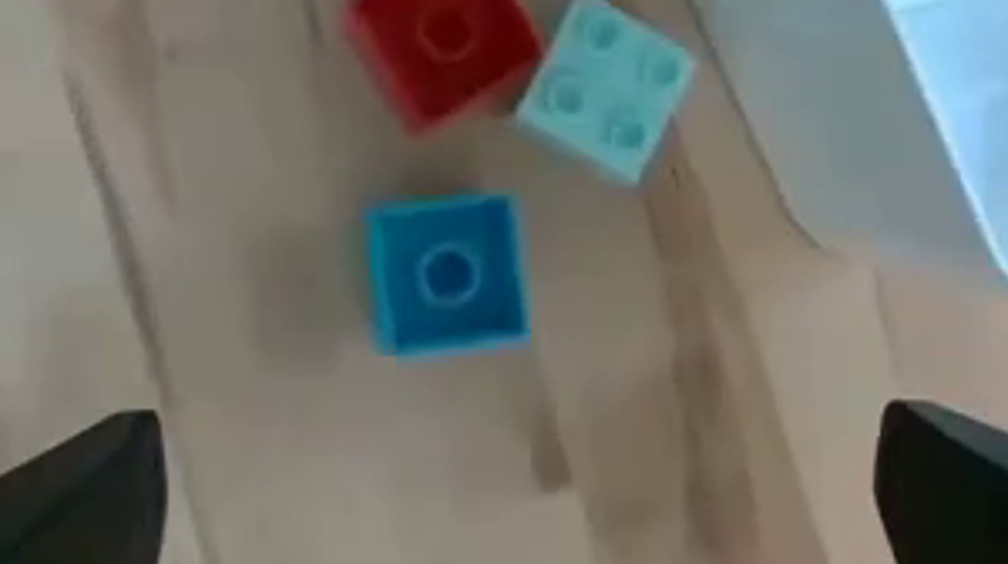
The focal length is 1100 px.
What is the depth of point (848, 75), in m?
0.21
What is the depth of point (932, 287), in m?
0.28
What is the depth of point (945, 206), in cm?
19.9
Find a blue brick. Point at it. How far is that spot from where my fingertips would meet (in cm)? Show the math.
Where the fingertips would meet: at (552, 471), depth: about 10.9 cm
Blue brick: at (445, 266), depth: about 23.7 cm
Ahead = object depth - fingertip depth = 23.7 - 10.9 = 12.8 cm
Right of the fingertips: about -1.1 cm
Down from the fingertips: about -2.2 cm
Total distance = sqrt(ahead^2 + right^2 + down^2) = sqrt(12.8^2 + (-1.1)^2 + (-2.2)^2) = 13.0 cm
